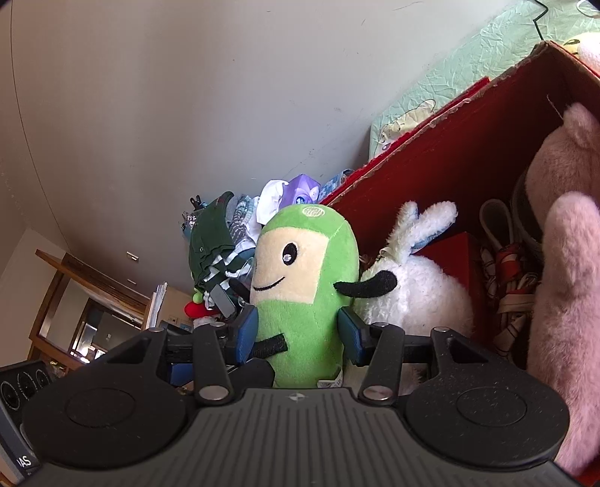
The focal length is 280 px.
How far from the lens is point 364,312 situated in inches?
5.63

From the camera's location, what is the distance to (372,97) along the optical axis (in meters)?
0.513

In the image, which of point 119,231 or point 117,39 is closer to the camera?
point 117,39

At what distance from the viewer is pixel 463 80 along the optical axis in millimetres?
323

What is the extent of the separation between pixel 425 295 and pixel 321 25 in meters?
0.515

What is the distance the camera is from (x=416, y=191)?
191mm

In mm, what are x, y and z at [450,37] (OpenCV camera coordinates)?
(282, -382, 353)

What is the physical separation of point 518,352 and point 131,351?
0.624ft

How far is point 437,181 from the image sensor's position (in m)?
0.177

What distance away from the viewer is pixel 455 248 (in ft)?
0.617

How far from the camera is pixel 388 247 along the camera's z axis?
15.9 centimetres

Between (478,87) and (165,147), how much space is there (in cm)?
81.7

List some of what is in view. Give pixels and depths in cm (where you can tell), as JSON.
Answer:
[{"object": "green plush toy", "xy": [305, 295], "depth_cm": 14.7}, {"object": "red cardboard box", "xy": [450, 150], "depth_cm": 15.5}, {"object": "white fluffy bunny", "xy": [420, 289], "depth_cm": 12.8}, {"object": "big pink plush", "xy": [562, 300]}]

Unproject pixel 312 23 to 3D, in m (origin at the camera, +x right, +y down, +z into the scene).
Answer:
(0.027, -0.412, 0.403)

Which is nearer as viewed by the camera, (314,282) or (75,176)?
(314,282)

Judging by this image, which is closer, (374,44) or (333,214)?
(333,214)

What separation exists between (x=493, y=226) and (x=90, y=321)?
4598 millimetres

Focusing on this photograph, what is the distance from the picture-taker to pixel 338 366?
0.137m
